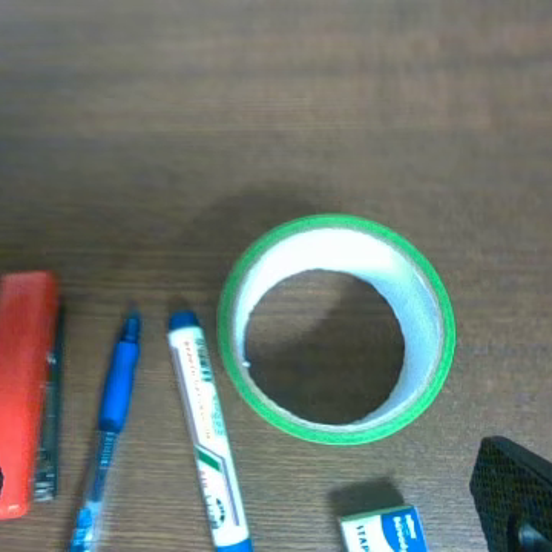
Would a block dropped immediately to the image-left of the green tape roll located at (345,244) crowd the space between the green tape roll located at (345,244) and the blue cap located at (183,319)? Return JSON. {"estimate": "yes"}
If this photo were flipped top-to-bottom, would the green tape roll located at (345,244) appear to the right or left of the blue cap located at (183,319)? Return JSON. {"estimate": "right"}
